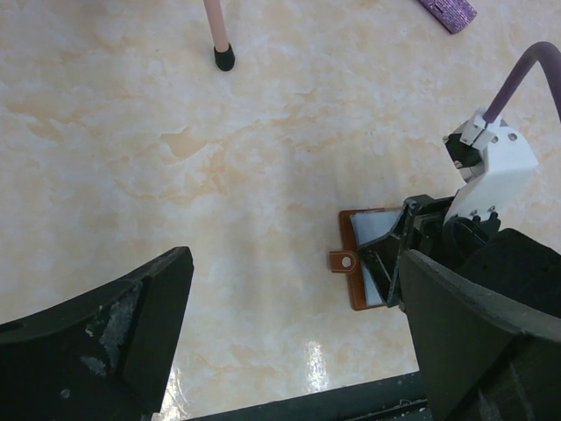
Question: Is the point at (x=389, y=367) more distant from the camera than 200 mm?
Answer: yes

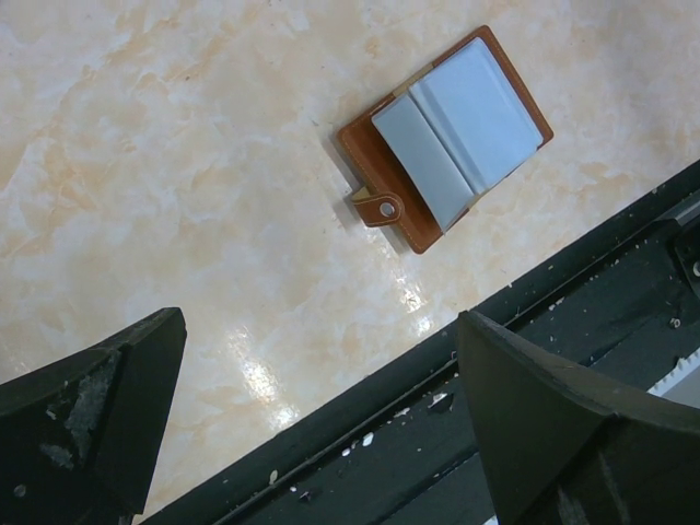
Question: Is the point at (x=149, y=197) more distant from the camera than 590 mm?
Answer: no

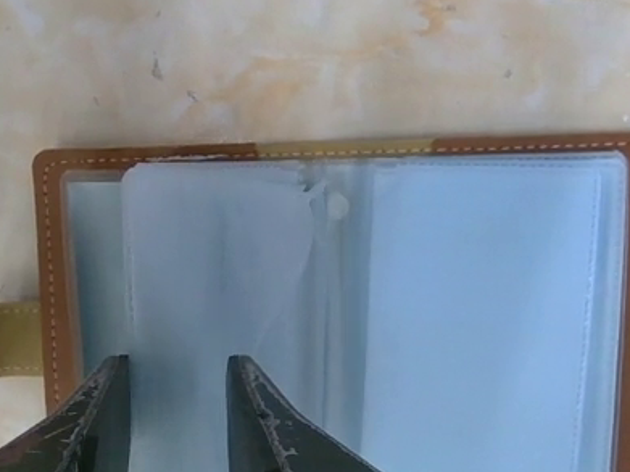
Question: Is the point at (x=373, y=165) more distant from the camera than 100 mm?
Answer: yes

